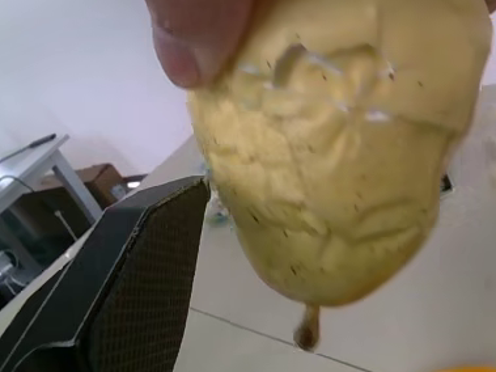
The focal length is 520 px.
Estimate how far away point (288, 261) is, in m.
0.092
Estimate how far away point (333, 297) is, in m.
0.091
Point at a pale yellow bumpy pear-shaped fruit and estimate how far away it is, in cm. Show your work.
Location: (333, 122)
Endpoints: (255, 7), (436, 214)
Size in pixels = √((436 − 255)² + (214 − 7)²) = 275 px
Physical size ≈ 4.7 cm
Distance from the camera = focal length × physical size / size in pixels = 520 × 4.7 / 275 = 8.9 cm
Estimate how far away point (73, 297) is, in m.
0.061
